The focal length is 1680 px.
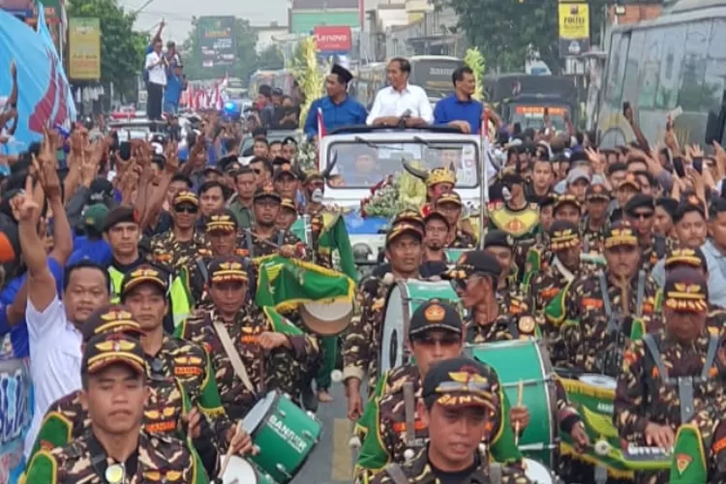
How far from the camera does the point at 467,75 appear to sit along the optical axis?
17500mm

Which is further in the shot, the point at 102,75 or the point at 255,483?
the point at 102,75

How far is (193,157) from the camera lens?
49.3 feet

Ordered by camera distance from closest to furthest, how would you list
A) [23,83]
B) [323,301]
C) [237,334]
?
[237,334] → [323,301] → [23,83]

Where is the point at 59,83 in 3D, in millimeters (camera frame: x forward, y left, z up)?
(18891, 3416, 1782)

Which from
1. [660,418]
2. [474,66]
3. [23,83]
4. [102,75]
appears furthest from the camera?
[102,75]

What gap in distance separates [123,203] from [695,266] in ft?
20.1

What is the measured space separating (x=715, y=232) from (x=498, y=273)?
2.55 meters

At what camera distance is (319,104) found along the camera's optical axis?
18.7 meters

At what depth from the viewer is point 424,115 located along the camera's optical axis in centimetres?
1820

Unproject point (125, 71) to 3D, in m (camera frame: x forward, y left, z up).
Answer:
(56.47, 8.00, 5.75)

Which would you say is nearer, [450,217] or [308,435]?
[308,435]

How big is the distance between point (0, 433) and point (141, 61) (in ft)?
169

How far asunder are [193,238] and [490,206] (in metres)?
4.63

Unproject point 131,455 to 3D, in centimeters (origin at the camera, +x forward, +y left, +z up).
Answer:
(535, 74, -68)

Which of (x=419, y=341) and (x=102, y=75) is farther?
(x=102, y=75)

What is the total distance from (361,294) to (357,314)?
12 cm

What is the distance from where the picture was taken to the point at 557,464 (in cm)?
797

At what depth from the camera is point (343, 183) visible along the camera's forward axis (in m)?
16.8

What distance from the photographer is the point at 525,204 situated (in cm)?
1485

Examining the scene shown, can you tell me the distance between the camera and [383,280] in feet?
31.2

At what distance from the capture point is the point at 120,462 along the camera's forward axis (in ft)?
17.4

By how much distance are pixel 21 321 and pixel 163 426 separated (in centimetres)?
146
